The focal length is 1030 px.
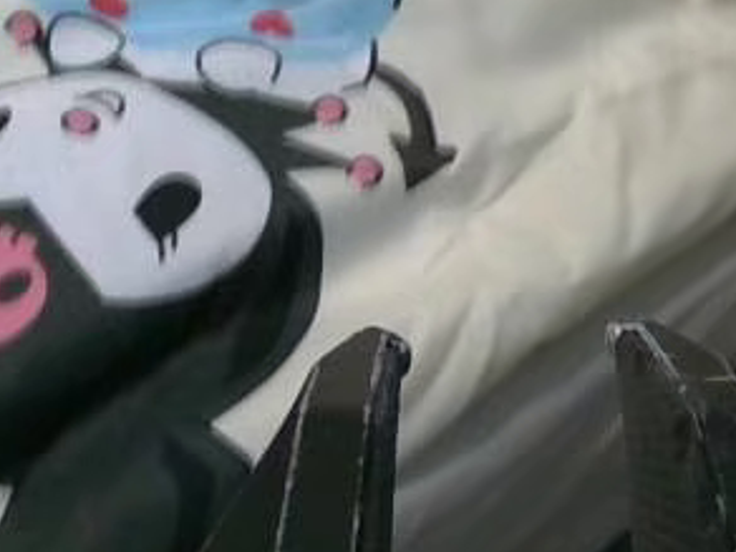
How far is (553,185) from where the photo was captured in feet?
1.060

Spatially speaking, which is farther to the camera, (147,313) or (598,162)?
(598,162)

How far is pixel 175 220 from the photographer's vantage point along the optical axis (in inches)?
11.45

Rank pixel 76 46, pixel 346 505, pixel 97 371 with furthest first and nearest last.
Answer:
1. pixel 76 46
2. pixel 97 371
3. pixel 346 505

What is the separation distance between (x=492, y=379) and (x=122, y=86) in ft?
0.455

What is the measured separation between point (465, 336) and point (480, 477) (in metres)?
0.047

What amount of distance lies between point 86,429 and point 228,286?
0.175 feet

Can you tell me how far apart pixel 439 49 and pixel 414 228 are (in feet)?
0.235

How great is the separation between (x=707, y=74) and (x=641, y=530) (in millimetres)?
286

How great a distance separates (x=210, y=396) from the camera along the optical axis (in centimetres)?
27.4

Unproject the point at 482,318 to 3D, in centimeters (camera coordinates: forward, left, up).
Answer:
(29.8, -3.3, -1.2)

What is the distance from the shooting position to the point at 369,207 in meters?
0.309

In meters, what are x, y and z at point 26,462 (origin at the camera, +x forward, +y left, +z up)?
(0.258, 0.083, -0.045)

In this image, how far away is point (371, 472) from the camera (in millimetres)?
83

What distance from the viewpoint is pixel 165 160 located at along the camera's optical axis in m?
0.298

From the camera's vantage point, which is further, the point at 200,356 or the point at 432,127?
the point at 432,127

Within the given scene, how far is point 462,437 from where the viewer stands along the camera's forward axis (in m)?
0.300

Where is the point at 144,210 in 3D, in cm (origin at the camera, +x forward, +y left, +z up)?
(28.8, 6.1, 1.8)

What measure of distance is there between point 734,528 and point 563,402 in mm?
254

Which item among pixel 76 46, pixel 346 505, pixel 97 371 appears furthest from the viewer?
pixel 76 46

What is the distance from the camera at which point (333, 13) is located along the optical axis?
1.124ft

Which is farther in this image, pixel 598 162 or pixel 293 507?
pixel 598 162

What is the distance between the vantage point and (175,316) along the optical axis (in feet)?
0.926
